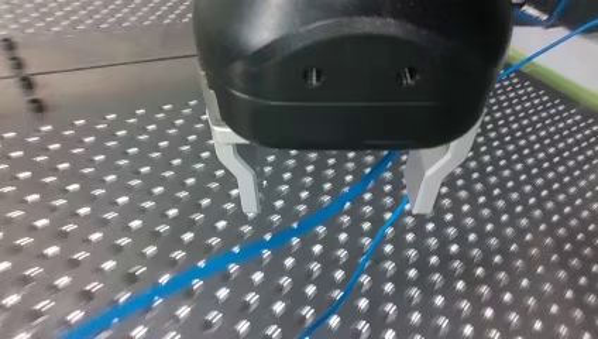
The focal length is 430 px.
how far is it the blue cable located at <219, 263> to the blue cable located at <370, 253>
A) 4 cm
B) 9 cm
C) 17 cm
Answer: B
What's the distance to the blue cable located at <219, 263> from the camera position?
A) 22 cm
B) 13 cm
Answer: A
